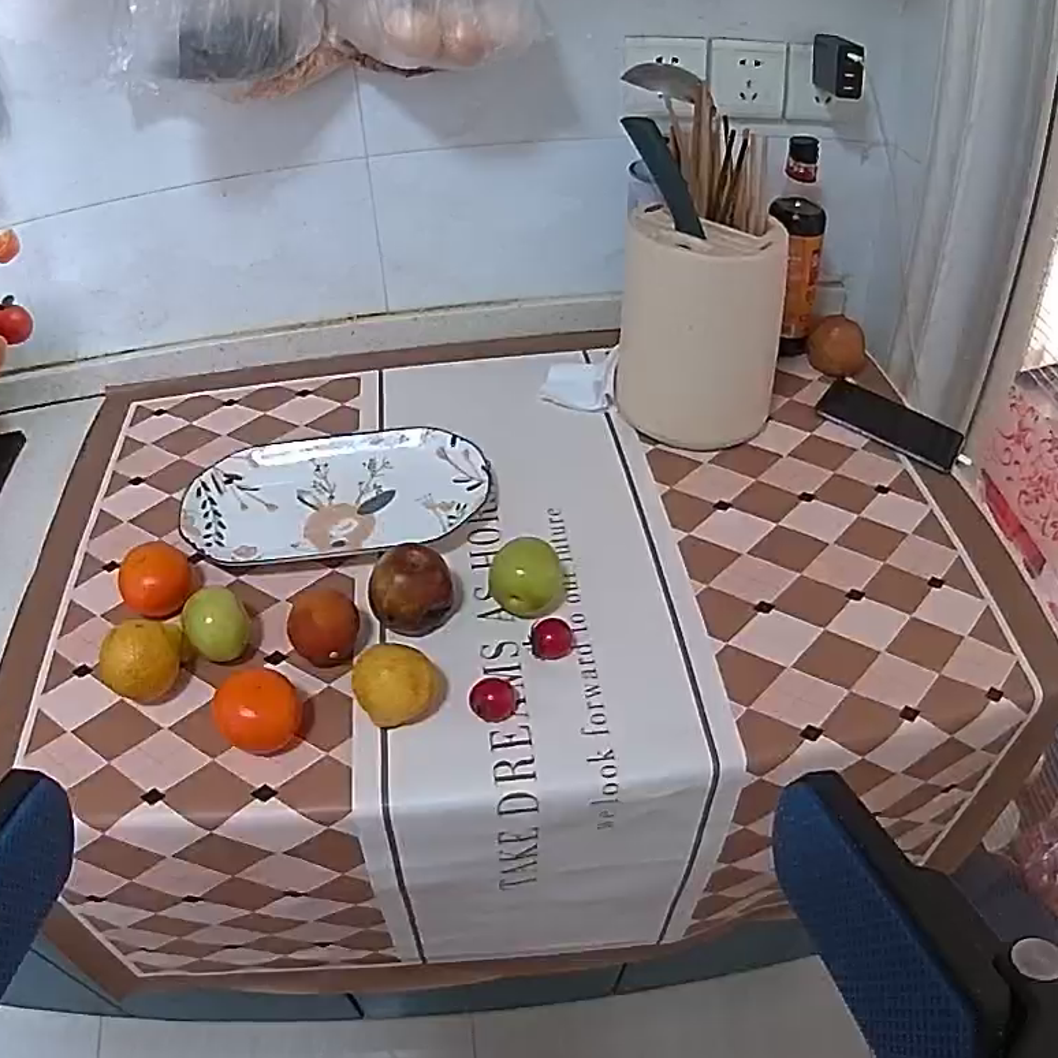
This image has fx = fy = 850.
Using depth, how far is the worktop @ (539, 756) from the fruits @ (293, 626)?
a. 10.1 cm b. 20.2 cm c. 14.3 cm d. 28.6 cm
b.

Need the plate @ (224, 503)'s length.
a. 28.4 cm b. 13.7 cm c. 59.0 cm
a.

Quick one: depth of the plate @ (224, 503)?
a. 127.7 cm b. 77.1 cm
b.

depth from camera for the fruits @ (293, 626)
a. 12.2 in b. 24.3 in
b.

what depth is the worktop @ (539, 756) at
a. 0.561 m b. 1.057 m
a.

